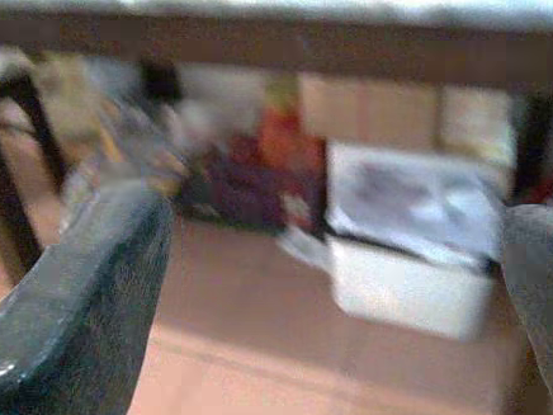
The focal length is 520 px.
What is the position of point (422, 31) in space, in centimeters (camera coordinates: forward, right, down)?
(52.8, 15.5, -18.7)

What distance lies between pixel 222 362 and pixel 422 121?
0.644 meters

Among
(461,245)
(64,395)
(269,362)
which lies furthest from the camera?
(269,362)

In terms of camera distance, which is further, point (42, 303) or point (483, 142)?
point (483, 142)

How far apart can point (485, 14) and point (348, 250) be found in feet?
1.939

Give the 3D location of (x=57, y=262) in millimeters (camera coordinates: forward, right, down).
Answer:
(71, -29, 7)

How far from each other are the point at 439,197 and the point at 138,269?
0.963m

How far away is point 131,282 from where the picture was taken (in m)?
0.079

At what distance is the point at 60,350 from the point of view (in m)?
0.061

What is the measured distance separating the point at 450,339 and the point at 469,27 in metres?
0.725

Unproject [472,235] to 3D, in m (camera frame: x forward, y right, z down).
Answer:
(0.904, 0.350, 0.049)

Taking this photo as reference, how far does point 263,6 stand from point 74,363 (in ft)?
1.815

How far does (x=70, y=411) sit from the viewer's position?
6.5cm

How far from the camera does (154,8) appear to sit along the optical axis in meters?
0.621

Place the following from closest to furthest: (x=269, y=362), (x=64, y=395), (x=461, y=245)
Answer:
(x=64, y=395) → (x=461, y=245) → (x=269, y=362)

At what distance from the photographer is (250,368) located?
103.3 cm

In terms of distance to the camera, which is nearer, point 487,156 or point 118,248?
point 118,248

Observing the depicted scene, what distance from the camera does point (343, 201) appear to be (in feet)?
3.341

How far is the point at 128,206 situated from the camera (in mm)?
86

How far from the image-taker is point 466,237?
903 mm

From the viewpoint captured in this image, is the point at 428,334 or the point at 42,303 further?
the point at 428,334

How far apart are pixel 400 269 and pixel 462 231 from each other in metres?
0.136

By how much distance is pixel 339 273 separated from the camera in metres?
1.054
